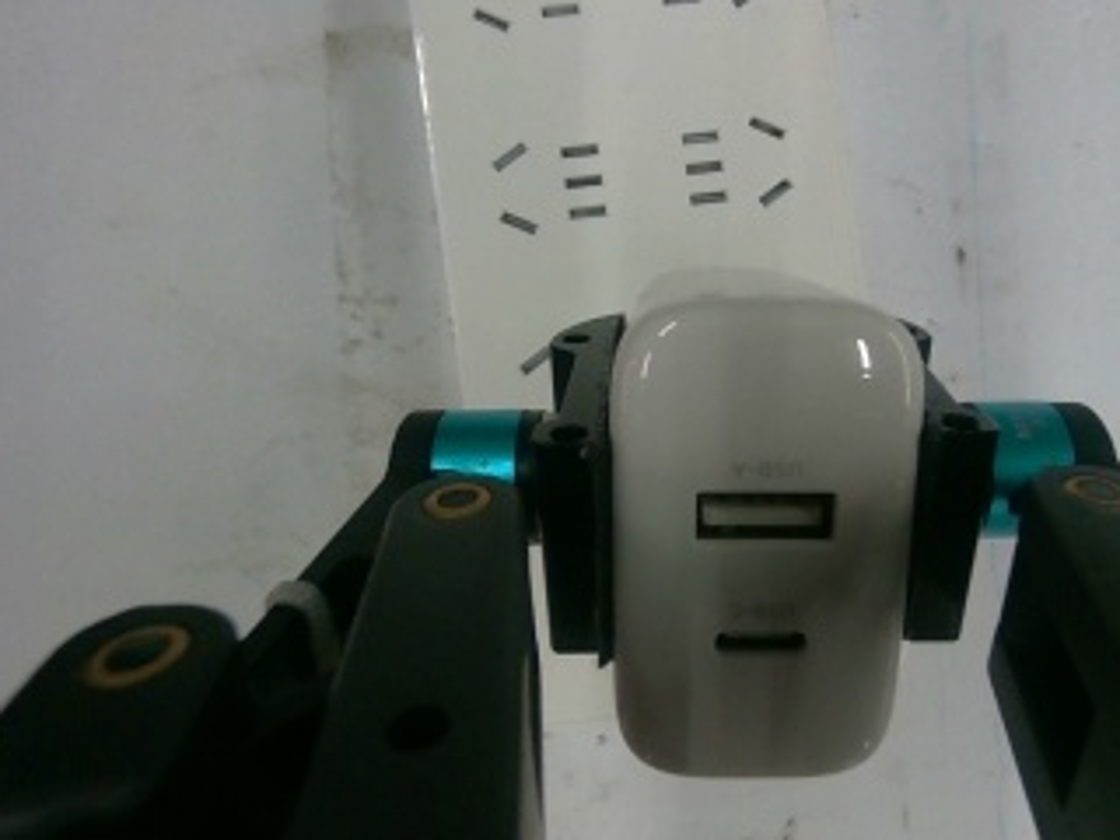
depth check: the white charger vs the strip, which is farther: I'd go with the strip.
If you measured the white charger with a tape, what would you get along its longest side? It measures roughly 60 millimetres.
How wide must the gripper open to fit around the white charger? I'd estimate 34 millimetres.
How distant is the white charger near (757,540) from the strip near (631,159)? I'd say 99 millimetres.
